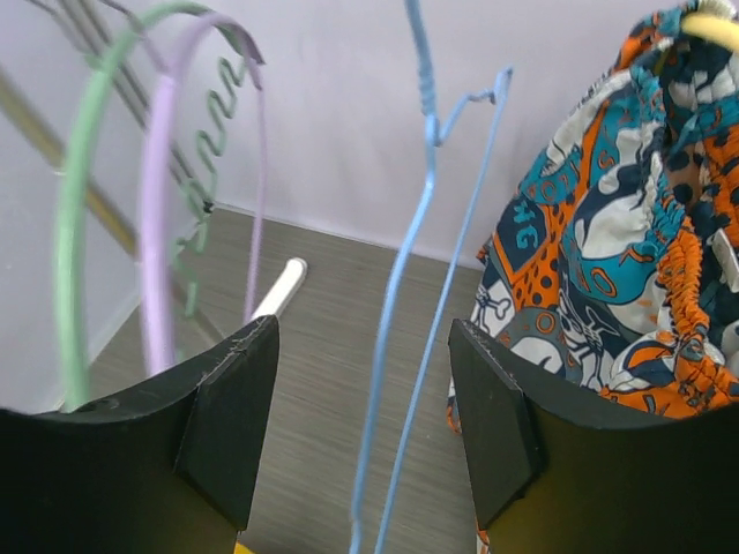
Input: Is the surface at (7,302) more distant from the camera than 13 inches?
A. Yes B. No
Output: A. Yes
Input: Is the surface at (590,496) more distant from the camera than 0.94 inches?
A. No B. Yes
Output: B. Yes
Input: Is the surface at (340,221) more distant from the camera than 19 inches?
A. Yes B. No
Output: A. Yes
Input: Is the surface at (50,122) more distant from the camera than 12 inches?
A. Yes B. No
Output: A. Yes
